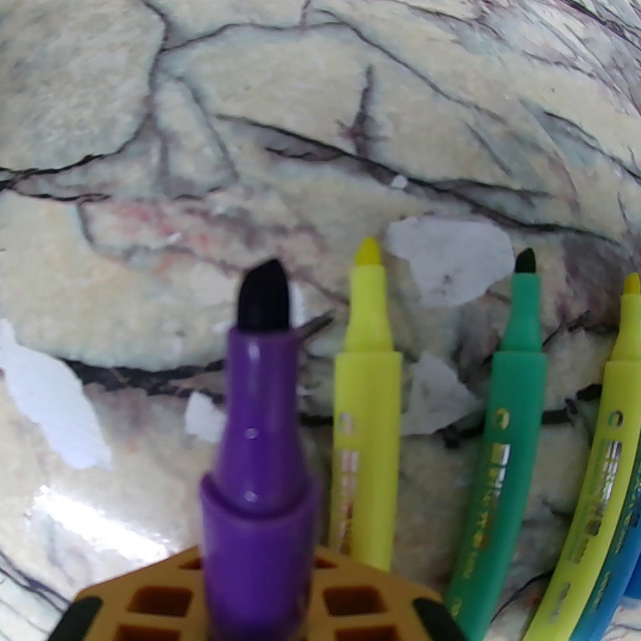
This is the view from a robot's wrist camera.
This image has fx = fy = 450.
Prompt: Quick check: is the yellow pen at pixel (367,383) to the right of the end effector?
[A] No [B] Yes
Response: B

Prompt: Holding the green pen at pixel (506,410) in place, does the gripper have to shift left to align with it horizontally?
[A] No [B] Yes
Response: A

Prompt: Should the gripper translate right or left in the image frame to increase separation from the lime pen at pixel (605,424)?
[A] left [B] right
Response: A

